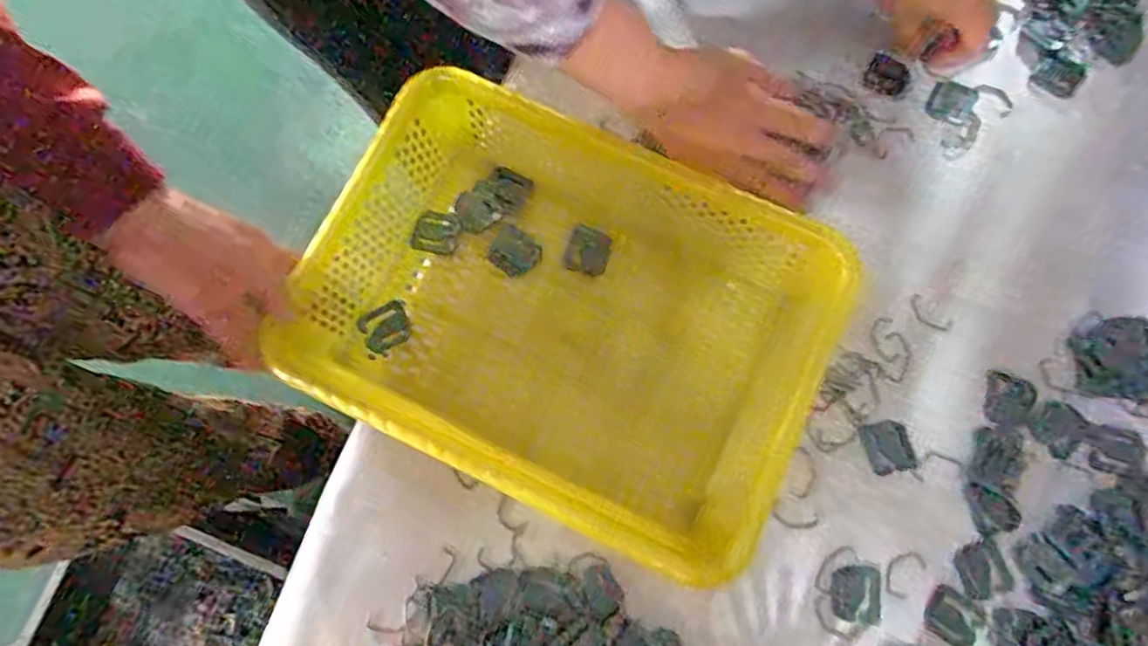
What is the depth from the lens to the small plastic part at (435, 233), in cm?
54.8
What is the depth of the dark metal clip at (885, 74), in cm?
57.4
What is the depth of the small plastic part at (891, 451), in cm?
50.8
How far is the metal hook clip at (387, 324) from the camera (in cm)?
53.0
